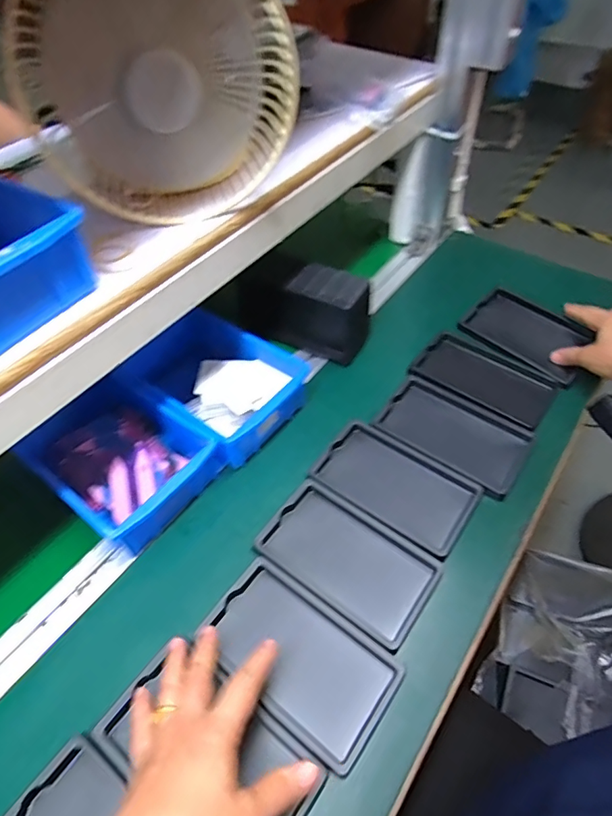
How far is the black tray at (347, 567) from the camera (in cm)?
47.8
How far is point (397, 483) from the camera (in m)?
0.520
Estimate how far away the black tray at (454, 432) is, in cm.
56.4
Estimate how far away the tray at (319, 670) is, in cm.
42.2
